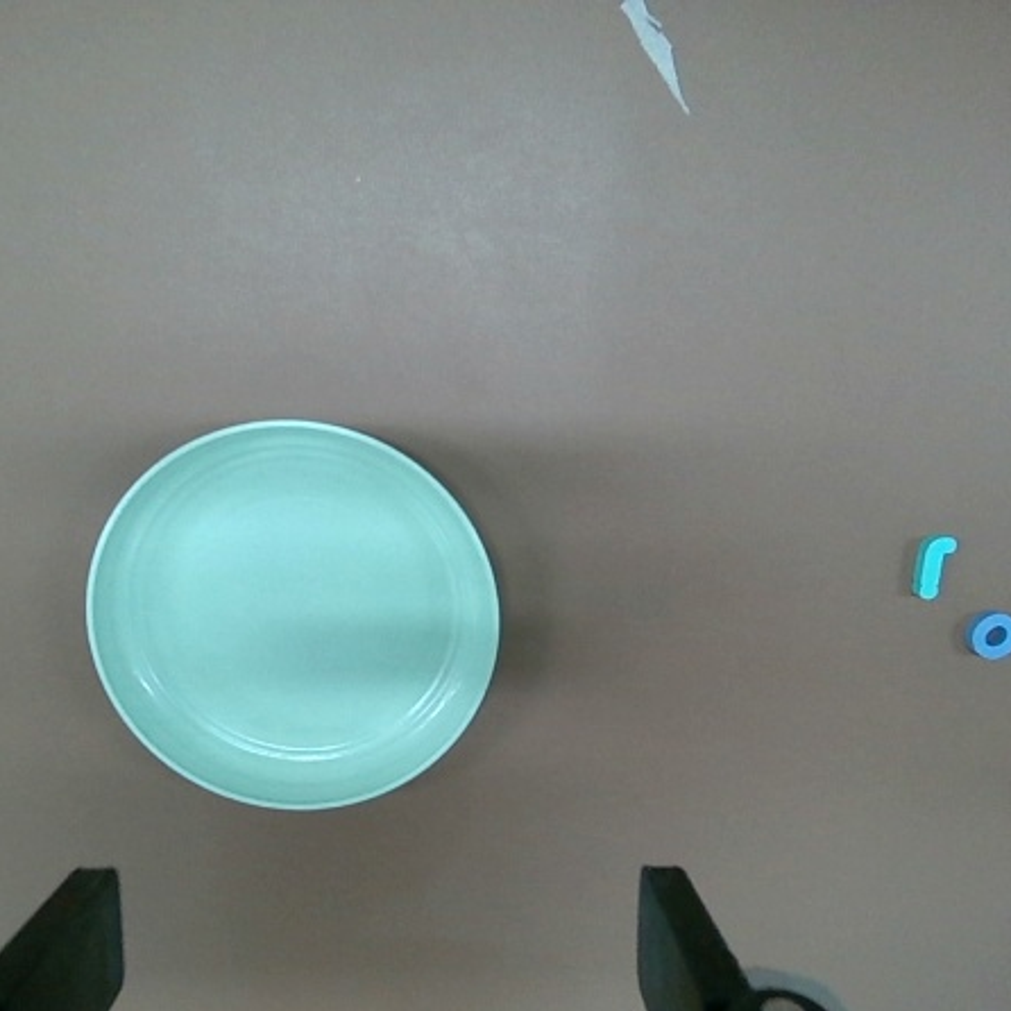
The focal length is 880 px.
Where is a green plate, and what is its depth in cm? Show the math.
Location: (298, 622)
Endpoints: (89, 615), (497, 615)
Size in pixels = 497 - 89 = 408 px
True size ≈ 19.5 cm
Distance from the camera = focal length · true size / size in pixels = 880 · 19.5 / 408 = 42.1 cm
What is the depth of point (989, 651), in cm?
45.6
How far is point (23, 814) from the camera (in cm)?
47.5
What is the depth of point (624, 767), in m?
0.47
